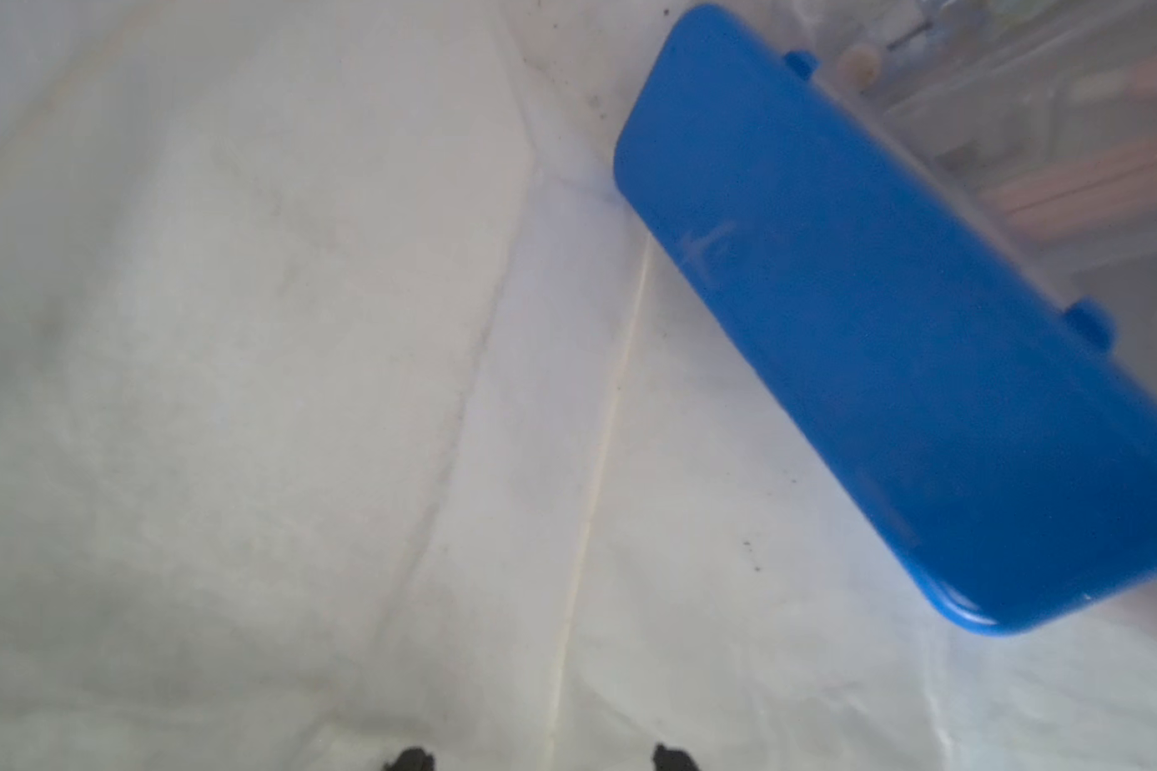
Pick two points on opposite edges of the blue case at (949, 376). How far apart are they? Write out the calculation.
Real size ≈ 16.3 cm
Opposite edges: (670, 35), (1122, 588)
Size in pixels = √((1122 - 670)² + (588 - 35)²) = 714 px
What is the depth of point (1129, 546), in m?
0.10
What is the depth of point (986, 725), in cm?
15.2
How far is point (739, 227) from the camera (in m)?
0.15
